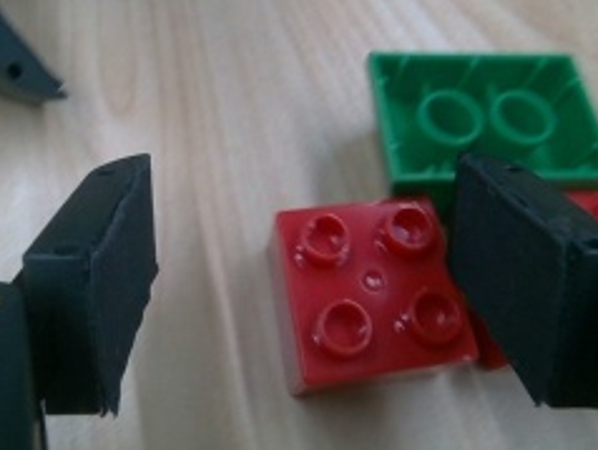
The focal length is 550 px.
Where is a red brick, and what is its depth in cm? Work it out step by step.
Position in the image: (363, 292)
Edge pixels: (367, 203), (387, 373)
Apparent size = √((387 − 367)² + (373 − 203)²) = 171 px
Actual size ≈ 3.0 cm
Depth = focal length × actual size ÷ apparent size = 550 × 3.0 ÷ 171 = 9.6 cm
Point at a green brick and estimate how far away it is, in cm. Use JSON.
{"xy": [481, 121], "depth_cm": 9.7}
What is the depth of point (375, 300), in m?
0.098
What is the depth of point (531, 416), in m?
0.107
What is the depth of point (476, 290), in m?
0.083
